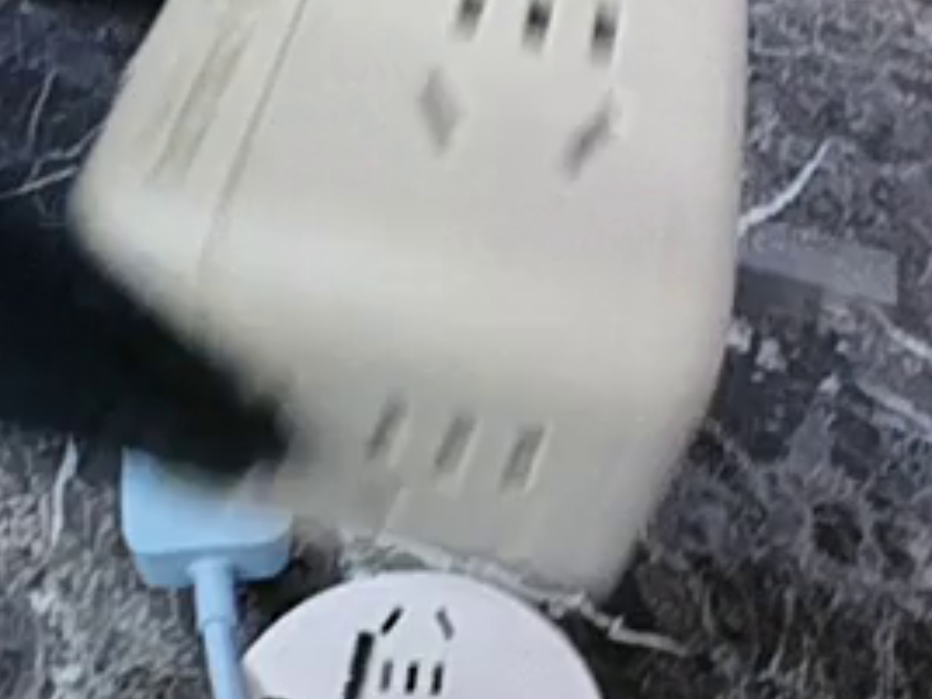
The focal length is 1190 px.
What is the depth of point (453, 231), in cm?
9.4
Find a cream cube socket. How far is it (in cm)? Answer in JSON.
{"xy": [412, 165], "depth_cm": 9.8}
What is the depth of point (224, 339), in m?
0.10
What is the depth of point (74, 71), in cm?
45.8
